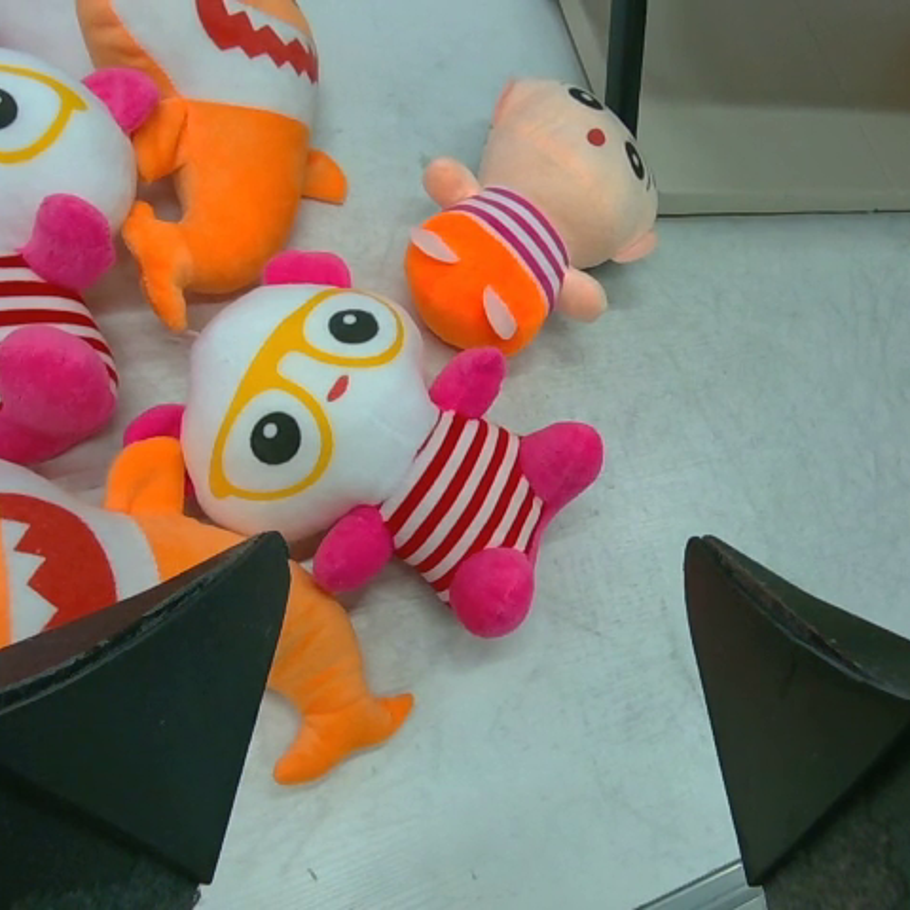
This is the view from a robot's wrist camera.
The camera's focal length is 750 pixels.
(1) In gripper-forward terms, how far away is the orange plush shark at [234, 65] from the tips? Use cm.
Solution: approximately 29.6 cm
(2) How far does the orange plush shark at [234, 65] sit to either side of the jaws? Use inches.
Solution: 5.4 in to the left
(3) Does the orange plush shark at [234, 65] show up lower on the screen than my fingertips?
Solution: no
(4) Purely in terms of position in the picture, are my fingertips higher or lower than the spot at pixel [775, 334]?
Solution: lower
